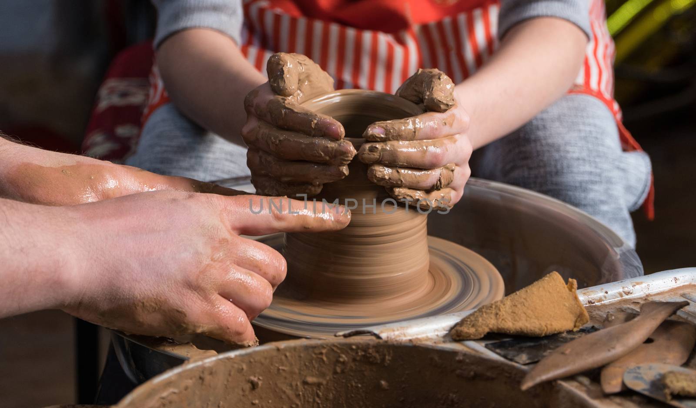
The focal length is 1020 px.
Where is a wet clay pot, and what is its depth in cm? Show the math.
Location: (371, 227)
Edge pixels: (356, 302), (367, 91)
Span in pixels = √((367 - 356)² + (302 - 91)²) = 211 px
Physical span ≈ 17.8 cm
Depth = focal length × physical span / span in pixels = 1020 × 17.8 / 211 = 86.0 cm
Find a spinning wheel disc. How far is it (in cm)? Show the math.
Location: (426, 301)
Edge pixels: (253, 322), (500, 275)
Span in pixels = √((500 - 253)² + (322 - 275)²) = 251 px
Physical span ≈ 21.3 cm
Depth = focal length × physical span / span in pixels = 1020 × 21.3 / 251 = 86.6 cm
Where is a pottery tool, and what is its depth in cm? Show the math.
Location: (601, 345)
Edge pixels: (520, 386), (687, 302)
Span in pixels = √((687 - 520)² + (386 - 302)²) = 187 px
Physical span ≈ 11.9 cm
Depth = focal length × physical span / span in pixels = 1020 × 11.9 / 187 = 64.9 cm
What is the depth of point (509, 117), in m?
1.028
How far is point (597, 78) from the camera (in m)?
1.192
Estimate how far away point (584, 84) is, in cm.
117.1
